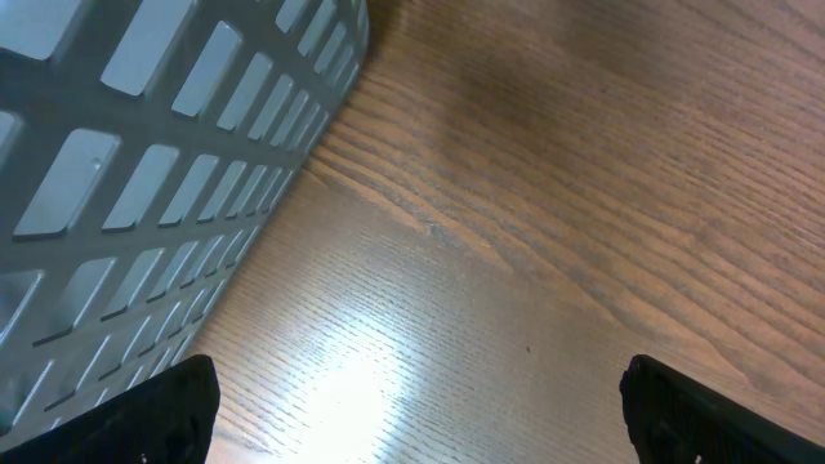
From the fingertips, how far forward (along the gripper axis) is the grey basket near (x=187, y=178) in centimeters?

5.7 cm more.

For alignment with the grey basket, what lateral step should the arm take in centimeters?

I'd say 7.3 cm to the left.

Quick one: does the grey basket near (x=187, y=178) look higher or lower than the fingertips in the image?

The grey basket near (x=187, y=178) is higher in the image.

